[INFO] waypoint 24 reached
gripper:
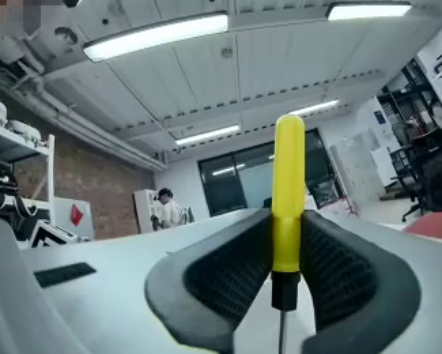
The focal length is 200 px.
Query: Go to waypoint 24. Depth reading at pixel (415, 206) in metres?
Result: 2.49 m
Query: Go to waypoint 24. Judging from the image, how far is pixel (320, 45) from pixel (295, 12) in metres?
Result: 1.00 m
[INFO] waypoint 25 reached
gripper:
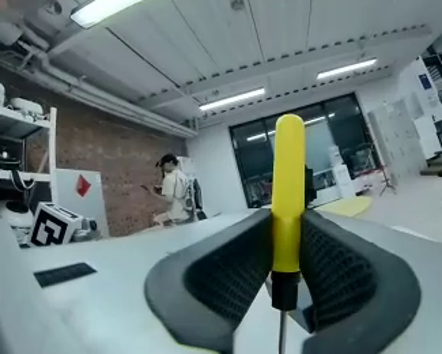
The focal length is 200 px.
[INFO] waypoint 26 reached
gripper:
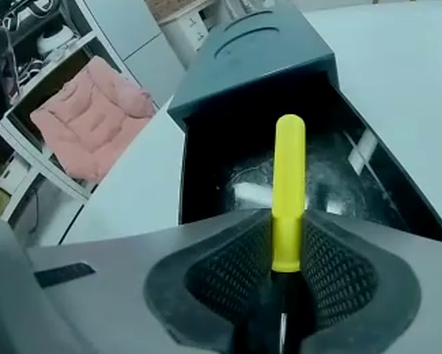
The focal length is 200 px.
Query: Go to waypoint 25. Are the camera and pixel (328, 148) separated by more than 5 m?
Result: No
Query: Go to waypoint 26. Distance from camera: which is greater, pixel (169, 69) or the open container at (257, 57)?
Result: Pixel (169, 69)
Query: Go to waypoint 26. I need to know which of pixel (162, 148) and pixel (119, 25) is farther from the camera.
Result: Pixel (119, 25)
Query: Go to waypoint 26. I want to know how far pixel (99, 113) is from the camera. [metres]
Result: 1.40 m
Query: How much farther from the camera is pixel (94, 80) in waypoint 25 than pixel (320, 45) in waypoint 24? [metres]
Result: 0.61 m
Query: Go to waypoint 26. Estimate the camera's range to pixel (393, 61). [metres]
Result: 0.18 m
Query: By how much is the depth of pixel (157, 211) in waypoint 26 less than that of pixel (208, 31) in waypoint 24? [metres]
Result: 1.22 m
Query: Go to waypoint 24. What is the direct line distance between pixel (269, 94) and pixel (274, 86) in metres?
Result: 0.29 m
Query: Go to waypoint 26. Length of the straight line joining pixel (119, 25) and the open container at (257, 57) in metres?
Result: 2.06 m
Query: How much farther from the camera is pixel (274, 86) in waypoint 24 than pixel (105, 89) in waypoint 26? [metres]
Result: 1.98 m
